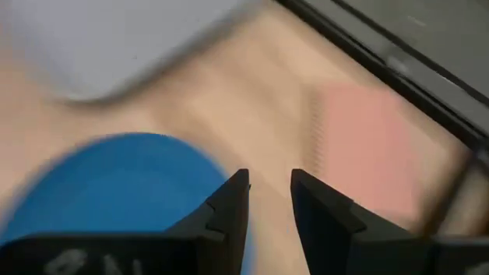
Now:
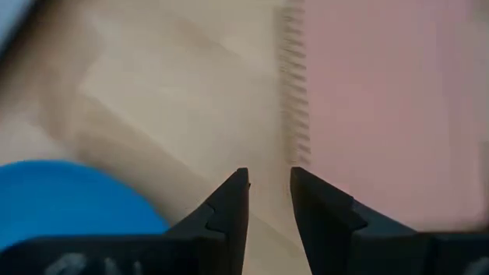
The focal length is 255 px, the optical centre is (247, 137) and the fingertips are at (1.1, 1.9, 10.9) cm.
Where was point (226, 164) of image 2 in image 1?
[268, 163]
